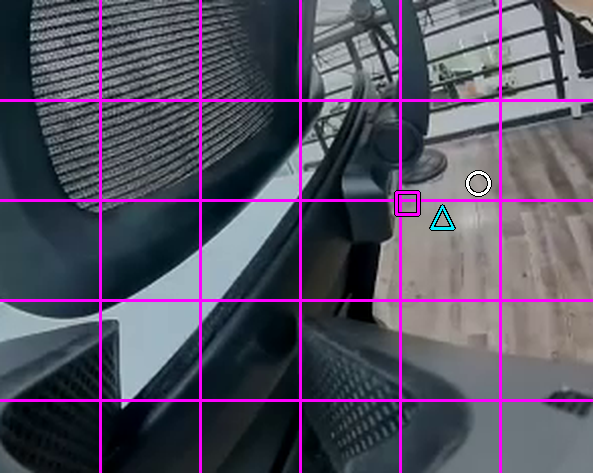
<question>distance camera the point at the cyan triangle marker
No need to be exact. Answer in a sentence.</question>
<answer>The point at the cyan triangle marker sits 5 feet from the camera.</answer>
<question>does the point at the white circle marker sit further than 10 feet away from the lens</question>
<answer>No.</answer>
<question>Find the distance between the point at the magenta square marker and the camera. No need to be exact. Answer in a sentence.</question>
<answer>The point at the magenta square marker has a depth from the camera of 6 feet.</answer>
